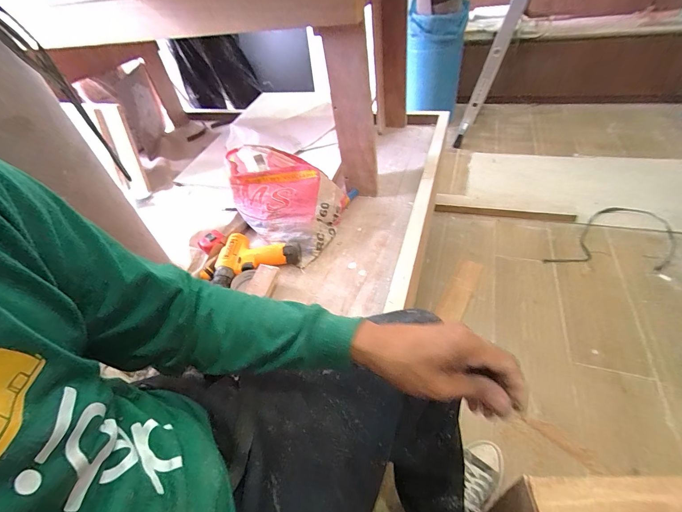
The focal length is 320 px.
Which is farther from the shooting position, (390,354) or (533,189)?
(533,189)

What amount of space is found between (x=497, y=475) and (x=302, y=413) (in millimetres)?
575

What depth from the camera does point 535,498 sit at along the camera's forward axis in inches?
13.89

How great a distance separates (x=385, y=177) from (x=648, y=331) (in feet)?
3.076

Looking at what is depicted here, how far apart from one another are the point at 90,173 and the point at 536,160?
6.129 feet

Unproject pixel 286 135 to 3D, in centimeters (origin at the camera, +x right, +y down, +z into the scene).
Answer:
(-21.2, -47.6, 125.9)

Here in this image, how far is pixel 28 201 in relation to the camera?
9.38 inches

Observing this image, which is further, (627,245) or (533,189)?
(533,189)

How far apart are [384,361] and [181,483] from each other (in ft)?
0.668

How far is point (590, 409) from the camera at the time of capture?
82.8 centimetres

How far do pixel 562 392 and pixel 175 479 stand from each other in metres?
0.969

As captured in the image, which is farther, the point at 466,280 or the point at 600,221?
the point at 600,221

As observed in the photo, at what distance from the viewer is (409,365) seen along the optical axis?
305 millimetres

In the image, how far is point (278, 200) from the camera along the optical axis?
32.10 inches

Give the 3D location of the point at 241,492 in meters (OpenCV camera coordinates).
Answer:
(-0.108, 0.256, 0.350)

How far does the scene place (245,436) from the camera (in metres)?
0.385

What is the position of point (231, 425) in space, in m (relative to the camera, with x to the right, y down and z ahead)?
(-0.132, 0.205, 0.391)

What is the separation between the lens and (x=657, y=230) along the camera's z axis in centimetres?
127.0

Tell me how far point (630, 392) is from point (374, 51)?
49.53 inches

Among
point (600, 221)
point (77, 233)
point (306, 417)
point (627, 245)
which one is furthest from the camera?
point (600, 221)

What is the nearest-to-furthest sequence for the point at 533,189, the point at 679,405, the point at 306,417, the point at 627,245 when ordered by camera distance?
the point at 306,417 → the point at 679,405 → the point at 627,245 → the point at 533,189

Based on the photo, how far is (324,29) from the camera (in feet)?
2.260

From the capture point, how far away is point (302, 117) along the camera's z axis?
1.399 m
